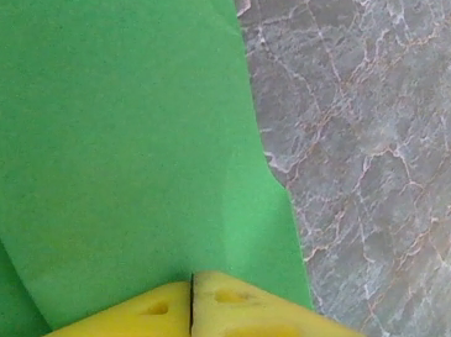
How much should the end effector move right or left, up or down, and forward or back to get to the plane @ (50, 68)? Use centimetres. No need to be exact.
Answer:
I'd say 2 centimetres left, 5 centimetres up and 0 centimetres back.
